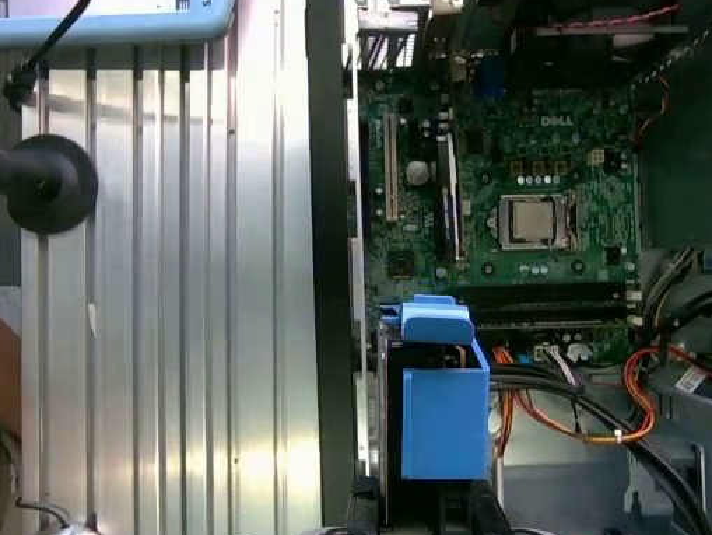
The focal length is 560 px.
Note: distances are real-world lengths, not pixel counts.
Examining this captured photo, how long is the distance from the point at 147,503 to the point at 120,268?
0.20m

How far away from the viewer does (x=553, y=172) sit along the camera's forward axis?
0.45 meters

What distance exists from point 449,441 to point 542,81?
0.34 meters

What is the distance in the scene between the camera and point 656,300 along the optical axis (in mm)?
431

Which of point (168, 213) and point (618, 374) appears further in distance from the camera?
point (168, 213)

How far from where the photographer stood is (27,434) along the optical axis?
0.47 m

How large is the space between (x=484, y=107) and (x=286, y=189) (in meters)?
0.18

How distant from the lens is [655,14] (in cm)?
30.4

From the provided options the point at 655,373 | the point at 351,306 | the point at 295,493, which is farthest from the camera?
the point at 295,493

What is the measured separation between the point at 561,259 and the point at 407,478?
0.36 metres

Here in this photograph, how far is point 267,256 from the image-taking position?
0.47 meters

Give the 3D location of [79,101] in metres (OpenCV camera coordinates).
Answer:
(-0.234, -0.140, 0.485)

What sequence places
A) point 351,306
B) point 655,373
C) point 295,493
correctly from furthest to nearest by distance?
point 295,493
point 655,373
point 351,306

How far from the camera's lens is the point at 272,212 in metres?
0.47

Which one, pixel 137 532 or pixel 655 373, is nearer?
pixel 655 373

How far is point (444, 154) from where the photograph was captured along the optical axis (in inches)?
15.21

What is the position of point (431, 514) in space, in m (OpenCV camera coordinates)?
(0.018, 0.060, 0.131)

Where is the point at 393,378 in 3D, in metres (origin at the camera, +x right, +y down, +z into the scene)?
(0.009, 0.026, 0.131)

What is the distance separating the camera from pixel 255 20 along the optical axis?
1.576 ft

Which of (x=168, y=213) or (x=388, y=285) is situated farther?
(x=168, y=213)

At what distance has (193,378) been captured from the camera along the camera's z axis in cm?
47.4

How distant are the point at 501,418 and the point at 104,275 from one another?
345 mm

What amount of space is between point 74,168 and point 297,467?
31.1 centimetres
